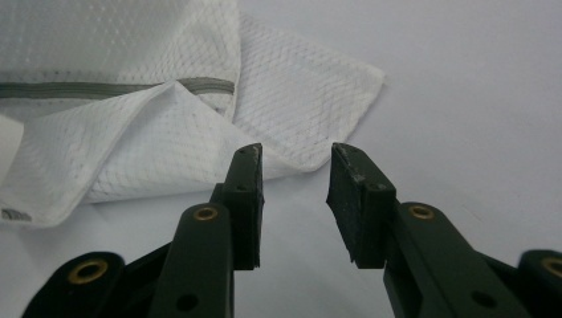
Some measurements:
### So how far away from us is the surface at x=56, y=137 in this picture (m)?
Close to 0.193 m.

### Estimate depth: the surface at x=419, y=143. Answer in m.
Looks like 0.165 m.

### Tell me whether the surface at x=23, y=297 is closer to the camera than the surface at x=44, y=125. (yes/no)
Yes

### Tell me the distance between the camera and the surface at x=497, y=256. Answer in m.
Its depth is about 0.133 m.

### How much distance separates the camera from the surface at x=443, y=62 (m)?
Its depth is about 0.189 m.

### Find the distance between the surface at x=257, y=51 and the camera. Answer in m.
That's 0.217 m.

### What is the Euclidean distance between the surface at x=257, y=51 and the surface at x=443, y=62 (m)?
About 0.129 m apart.

